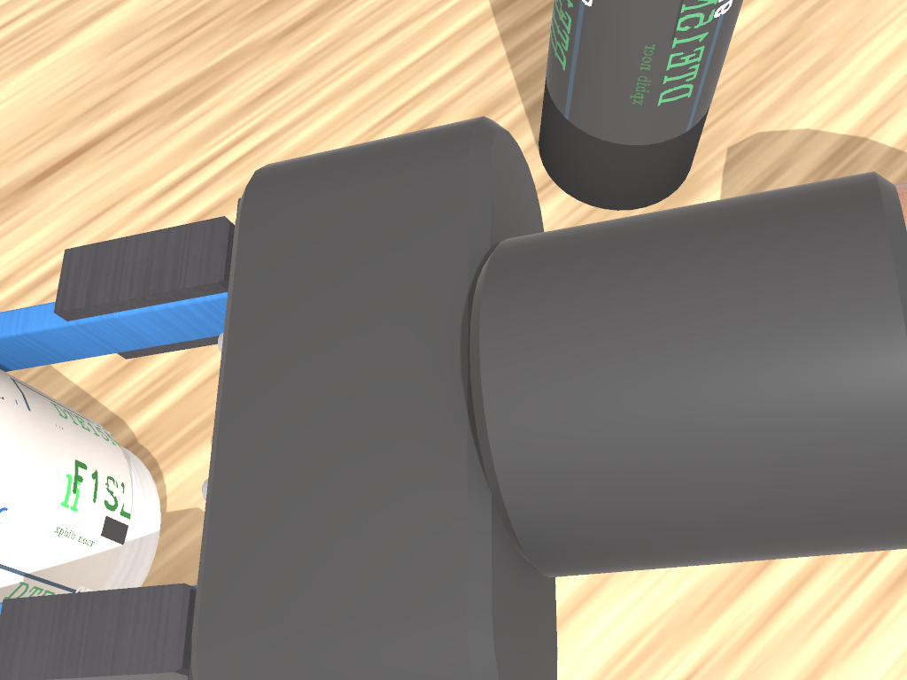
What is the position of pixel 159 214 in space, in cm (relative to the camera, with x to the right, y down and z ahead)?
(-11.0, -4.7, 43.1)

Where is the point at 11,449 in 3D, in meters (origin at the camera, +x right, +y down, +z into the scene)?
(-0.106, 0.026, 0.277)

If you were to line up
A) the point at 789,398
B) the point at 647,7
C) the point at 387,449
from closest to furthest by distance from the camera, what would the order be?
the point at 789,398
the point at 387,449
the point at 647,7

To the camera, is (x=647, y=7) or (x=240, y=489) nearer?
(x=240, y=489)

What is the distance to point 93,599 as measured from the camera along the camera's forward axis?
24.5cm

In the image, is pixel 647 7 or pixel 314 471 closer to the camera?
pixel 314 471

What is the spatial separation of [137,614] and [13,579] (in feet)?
0.206

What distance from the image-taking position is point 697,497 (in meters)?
0.201

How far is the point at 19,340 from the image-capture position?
0.296 m

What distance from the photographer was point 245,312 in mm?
249

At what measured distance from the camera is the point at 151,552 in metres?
0.329

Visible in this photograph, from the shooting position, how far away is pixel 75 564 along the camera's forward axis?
29.9 centimetres

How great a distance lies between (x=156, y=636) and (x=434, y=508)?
0.222ft

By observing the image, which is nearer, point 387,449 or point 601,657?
point 387,449

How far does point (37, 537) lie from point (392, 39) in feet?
0.870

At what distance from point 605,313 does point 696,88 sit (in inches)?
7.78

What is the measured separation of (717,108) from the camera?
0.455 meters

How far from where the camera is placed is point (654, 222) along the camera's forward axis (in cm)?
21.8

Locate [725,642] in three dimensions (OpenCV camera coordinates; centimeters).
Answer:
(8.5, 9.4, 35.8)

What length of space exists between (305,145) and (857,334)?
0.971 ft

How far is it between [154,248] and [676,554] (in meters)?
0.146

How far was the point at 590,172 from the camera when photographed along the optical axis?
0.416m

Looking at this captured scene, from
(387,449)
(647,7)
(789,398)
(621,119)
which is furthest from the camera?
(621,119)
